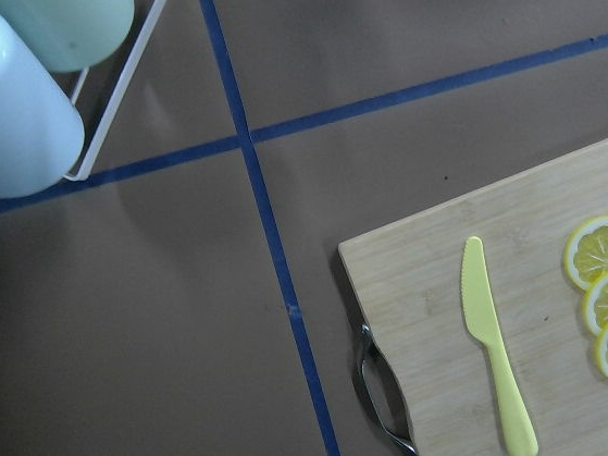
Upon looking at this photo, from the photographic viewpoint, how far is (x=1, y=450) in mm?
391

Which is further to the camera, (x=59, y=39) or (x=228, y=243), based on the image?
(x=228, y=243)

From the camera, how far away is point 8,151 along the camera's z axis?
0.256 m

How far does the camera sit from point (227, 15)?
36.8 cm

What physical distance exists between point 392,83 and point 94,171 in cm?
22.8

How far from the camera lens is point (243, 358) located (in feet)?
1.260

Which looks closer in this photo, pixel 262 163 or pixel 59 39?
pixel 59 39

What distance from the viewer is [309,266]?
379 millimetres

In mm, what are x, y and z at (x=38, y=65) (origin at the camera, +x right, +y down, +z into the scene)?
(-132, -81, 257)

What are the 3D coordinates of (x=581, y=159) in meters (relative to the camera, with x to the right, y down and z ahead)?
(0.199, -0.049, 0.357)

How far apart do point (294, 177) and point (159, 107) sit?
11.1 cm

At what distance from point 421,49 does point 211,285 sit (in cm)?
23.3

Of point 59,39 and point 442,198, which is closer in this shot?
point 59,39

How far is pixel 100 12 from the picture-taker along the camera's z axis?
0.887ft

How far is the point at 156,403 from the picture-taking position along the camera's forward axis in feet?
1.269

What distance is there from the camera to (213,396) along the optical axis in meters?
0.386

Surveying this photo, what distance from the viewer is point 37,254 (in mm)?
381

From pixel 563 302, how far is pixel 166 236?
0.296 metres

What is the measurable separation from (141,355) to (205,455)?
91 mm

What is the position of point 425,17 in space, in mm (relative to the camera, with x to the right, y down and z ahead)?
(89, -153, 366)

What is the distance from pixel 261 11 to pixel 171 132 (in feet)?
0.358
